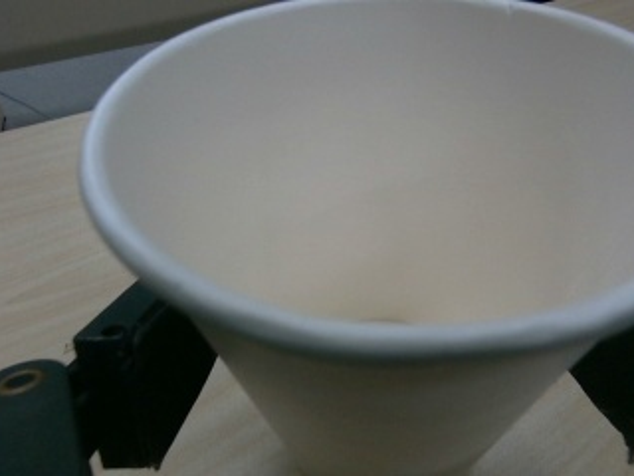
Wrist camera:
point [179, 98] depth from viewpoint (cm) ... 8
the cup at [407, 199] depth from viewpoint (cm) ... 12
point [199, 40] depth from viewpoint (cm) ... 8
point [102, 276] depth from viewpoint (cm) ... 20
point [528, 104] depth from viewpoint (cm) ... 9
